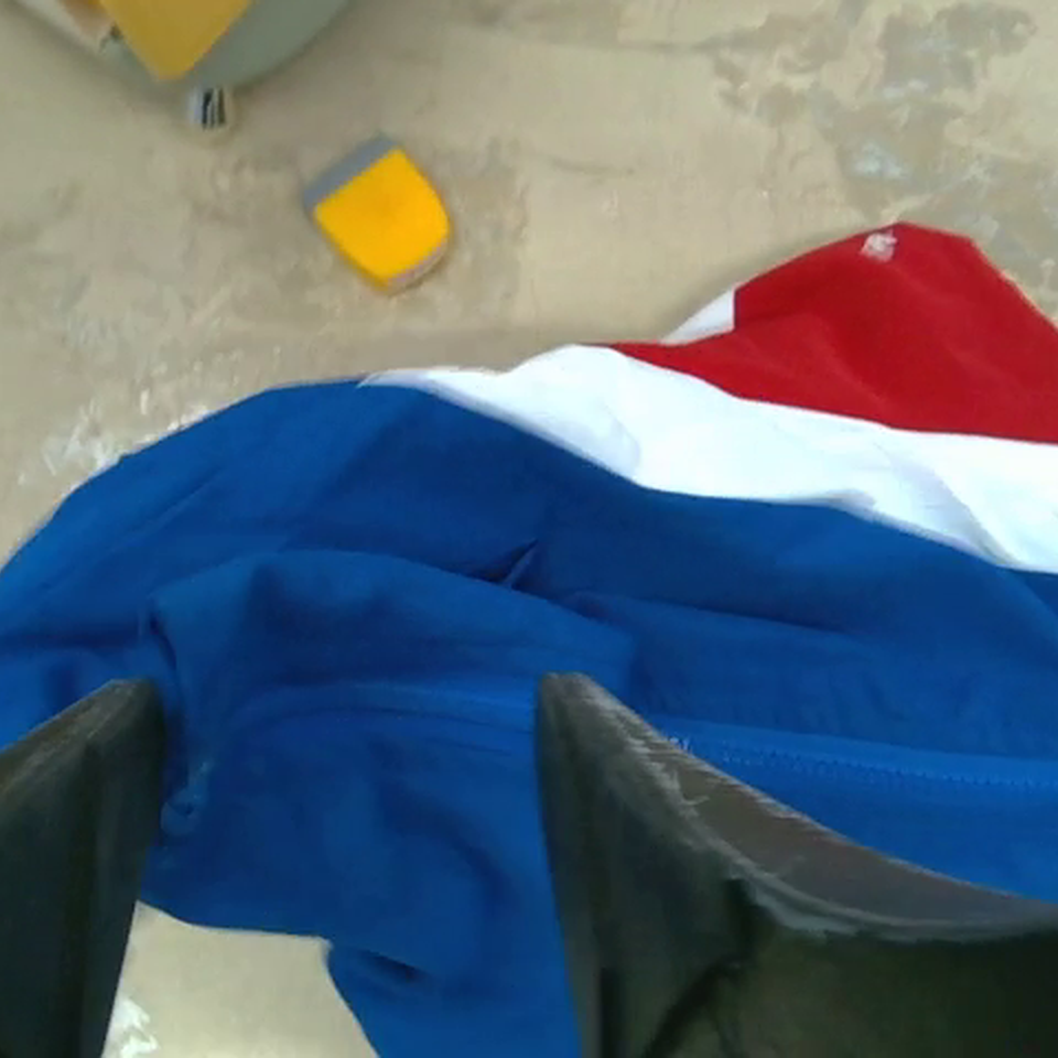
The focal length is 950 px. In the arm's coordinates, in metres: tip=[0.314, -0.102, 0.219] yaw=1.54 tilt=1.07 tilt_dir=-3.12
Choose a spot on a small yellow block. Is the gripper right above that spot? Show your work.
Small yellow block: pixel (382, 214)
Going straight down, the gripper lands at: (407, 728)
Gap right in the picture: about -0.014 m
Gap up in the picture: about 0.196 m
Picture right, in the arm's axes = (cos(yaw), sin(yaw)) = (cos(1.54), sin(1.54)) = (0.031, 1.000)
Picture up, in the arm's axes = (-sin(yaw), cos(yaw)) = (-1.000, 0.031)
Move = gap right * picture right + gap up * picture up = -0.014 * (0.031, 1.000) + 0.196 * (-1.000, 0.031) = (-0.196, -0.008) m
Target = tip + move = (0.314, -0.102) + (-0.196, -0.008) = (0.118, -0.110) m
Distance to move = sqrt((-0.196)^2 + (-0.008)^2) = 0.196 m
Lined up (within 0.02 m)? 0.196 >= 0.02, so no
